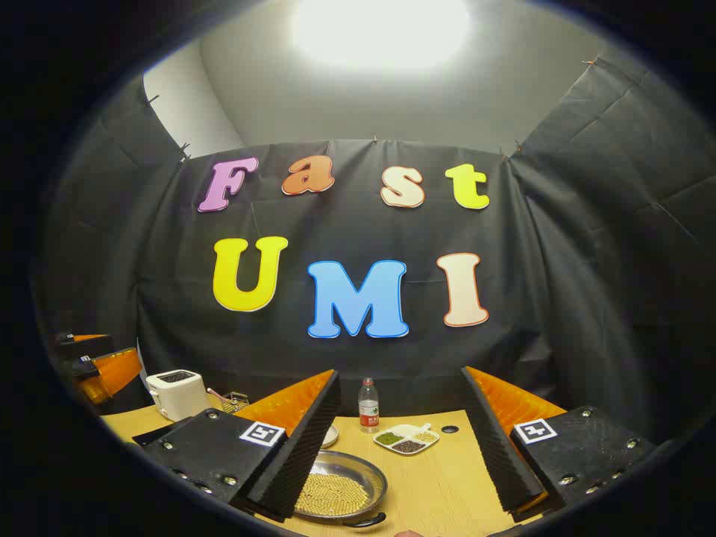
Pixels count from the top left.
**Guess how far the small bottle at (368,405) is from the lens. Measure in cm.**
59.5 centimetres or so.

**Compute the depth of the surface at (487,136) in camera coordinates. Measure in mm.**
The camera is 1918 millimetres from the surface at (487,136).

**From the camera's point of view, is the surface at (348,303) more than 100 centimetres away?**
No.

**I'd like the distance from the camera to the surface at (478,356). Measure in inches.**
It's 27.5 inches away.

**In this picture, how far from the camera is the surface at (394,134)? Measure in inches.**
Roughly 86.3 inches.

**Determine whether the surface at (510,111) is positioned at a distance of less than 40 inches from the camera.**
No.

